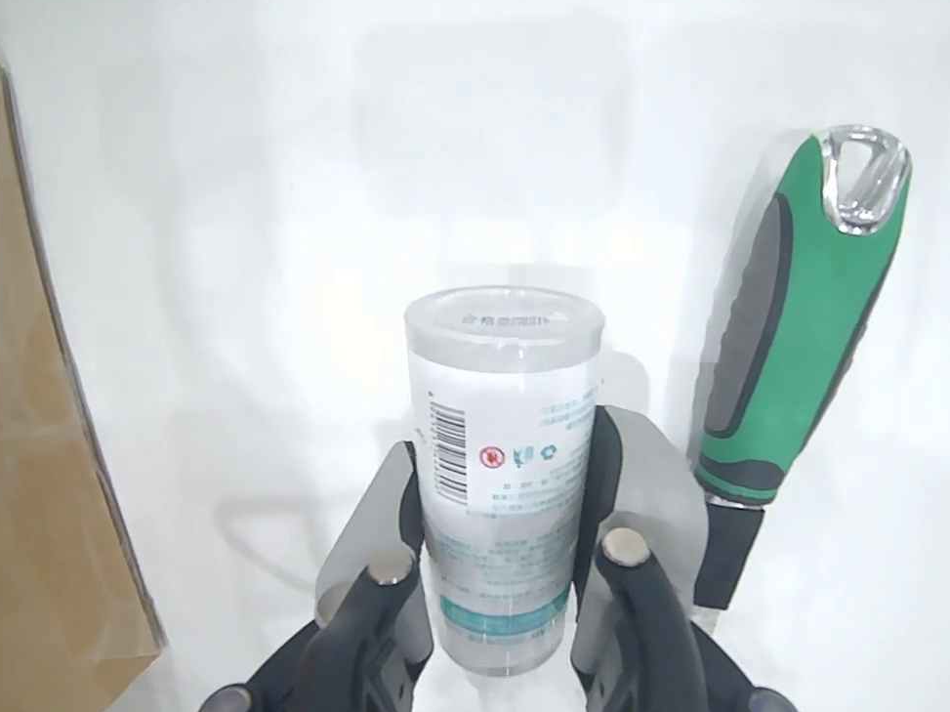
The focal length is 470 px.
Query: Looking from the camera, should the label 'the green handle @ (x=822, y=251) is on the left of the white labelled plastic bottle @ (x=501, y=365)' be rejected?
Result: Yes.
Query: Pushing the green handle @ (x=822, y=251) away from the white labelled plastic bottle @ (x=501, y=365): left or right, camera view?
Result: Right.
